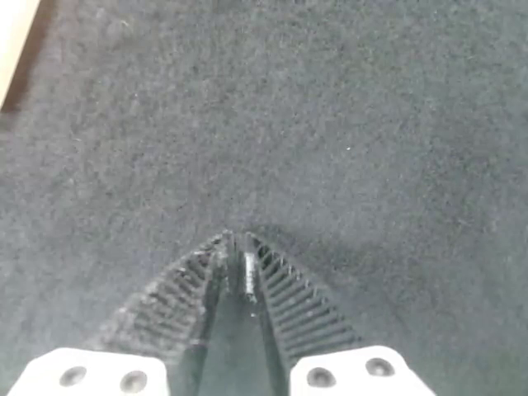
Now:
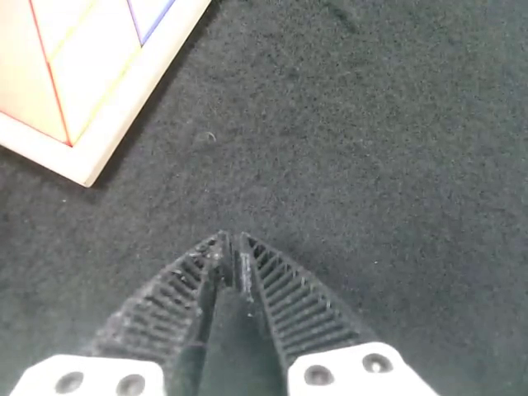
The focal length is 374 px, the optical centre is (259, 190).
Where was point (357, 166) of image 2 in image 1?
[315, 36]
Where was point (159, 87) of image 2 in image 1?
out of view
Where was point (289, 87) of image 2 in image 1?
out of view
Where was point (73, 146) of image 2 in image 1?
out of view
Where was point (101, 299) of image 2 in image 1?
[41, 232]
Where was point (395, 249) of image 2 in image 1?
[370, 128]
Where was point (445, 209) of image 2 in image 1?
[427, 71]
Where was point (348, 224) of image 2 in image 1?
[312, 108]
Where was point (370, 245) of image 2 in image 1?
[340, 128]
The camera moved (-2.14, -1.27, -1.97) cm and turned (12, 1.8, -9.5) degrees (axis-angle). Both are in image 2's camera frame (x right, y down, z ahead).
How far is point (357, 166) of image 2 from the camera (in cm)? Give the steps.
Same point in image 1: (315, 36)
Lens distortion: small
With the camera's turn undone = (315, 36) rotated by (-12, -1.8, 9.5) degrees = (317, 131)
Parallax in x = 317 - 357 = -40 px
Pixels from centre = 317 - 259 = 58 px
Depth = (focal length * move right - pixels from centre * move ahead) / parallax = (374 * (-2.14) - 58 * (-1.97)) / (-40) = (-800.36 - (-114.26)) / (-40) = -686.1 / (-40) = 17.2 cm
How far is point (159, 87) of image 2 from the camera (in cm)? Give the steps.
Same point in image 1: out of view, so can't triangulate
Estimated depth: about 16.1 cm
